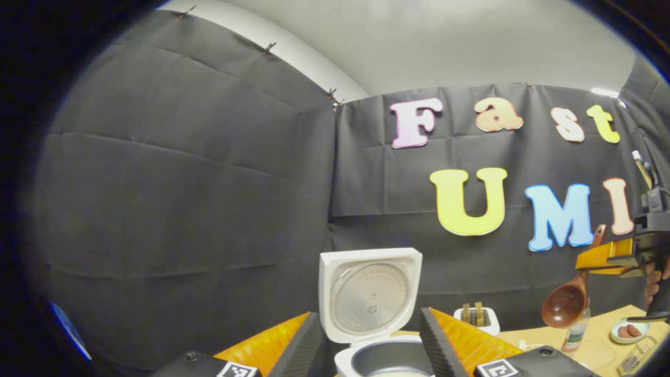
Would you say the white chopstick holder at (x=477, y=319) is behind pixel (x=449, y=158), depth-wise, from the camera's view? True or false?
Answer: False.
